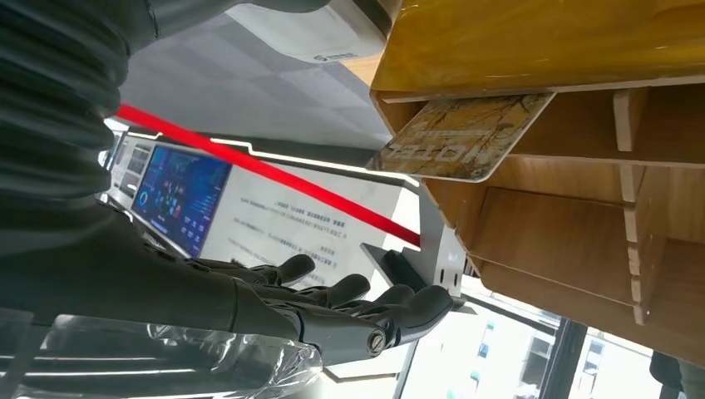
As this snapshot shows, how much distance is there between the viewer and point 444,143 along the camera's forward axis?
0.12 metres

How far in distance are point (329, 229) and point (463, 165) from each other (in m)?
3.60

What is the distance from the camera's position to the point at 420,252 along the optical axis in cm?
128.9

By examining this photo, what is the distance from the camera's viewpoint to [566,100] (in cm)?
13.9

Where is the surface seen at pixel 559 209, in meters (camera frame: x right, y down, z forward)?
(0.126, 0.003, 0.216)

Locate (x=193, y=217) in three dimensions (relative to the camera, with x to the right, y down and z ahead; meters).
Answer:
(-2.411, 0.201, 5.421)

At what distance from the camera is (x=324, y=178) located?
4.01 metres

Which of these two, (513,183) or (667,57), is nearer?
(667,57)

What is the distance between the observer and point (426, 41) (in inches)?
6.18

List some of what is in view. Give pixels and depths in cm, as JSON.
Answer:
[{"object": "patterned room key card", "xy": [462, 136], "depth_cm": 12.1}, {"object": "tray", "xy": [565, 241], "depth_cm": 20.8}]

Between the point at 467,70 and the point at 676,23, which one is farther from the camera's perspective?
the point at 467,70

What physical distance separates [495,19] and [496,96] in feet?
0.10

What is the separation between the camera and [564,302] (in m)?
0.22

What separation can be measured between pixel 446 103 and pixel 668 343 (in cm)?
17.1

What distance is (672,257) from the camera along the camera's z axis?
191 mm

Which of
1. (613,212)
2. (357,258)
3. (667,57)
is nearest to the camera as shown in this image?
(667,57)

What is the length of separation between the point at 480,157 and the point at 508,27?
5.8 centimetres

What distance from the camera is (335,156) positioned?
12.977 ft
